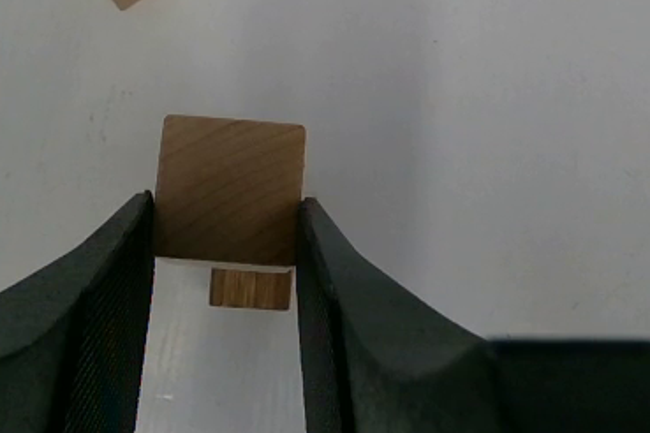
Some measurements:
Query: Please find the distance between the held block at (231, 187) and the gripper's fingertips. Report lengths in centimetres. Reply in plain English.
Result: Roughly 1.1 centimeters.
